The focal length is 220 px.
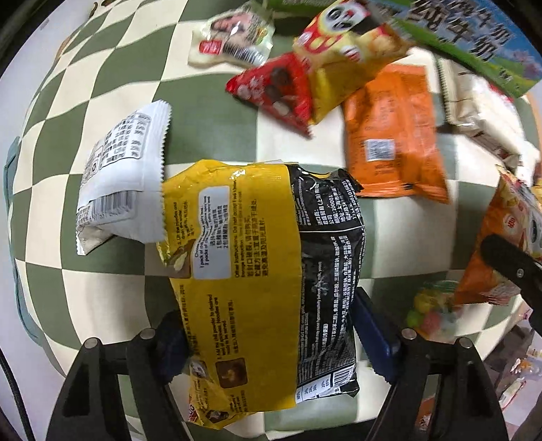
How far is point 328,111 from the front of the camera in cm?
12.1

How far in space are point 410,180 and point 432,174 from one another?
1.8cm

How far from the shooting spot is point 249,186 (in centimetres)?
8.2

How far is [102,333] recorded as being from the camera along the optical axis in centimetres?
11.0

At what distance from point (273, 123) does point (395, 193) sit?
8.5cm

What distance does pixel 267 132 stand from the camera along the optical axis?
0.118 metres

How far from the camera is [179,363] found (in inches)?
2.65

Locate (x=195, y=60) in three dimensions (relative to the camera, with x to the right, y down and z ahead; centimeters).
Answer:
(-5.3, -11.3, 11.7)

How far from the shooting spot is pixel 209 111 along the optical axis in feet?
0.385

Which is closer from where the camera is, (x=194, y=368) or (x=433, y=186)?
(x=194, y=368)

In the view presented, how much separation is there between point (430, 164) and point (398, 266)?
0.233 ft

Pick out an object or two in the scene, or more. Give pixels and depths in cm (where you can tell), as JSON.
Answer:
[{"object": "yellow-and-black noodle packet", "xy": [261, 273], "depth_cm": 7.7}, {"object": "checked cloth", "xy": [109, 70]}, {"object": "orange packet", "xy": [393, 138], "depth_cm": 11.6}]

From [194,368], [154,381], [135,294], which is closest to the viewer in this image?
[154,381]

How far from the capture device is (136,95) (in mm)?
116

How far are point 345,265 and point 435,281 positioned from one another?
0.095 meters

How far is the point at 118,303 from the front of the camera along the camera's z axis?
0.369ft

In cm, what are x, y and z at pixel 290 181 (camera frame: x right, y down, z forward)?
(0.8, -1.6, 8.8)

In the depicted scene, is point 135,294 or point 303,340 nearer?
point 303,340
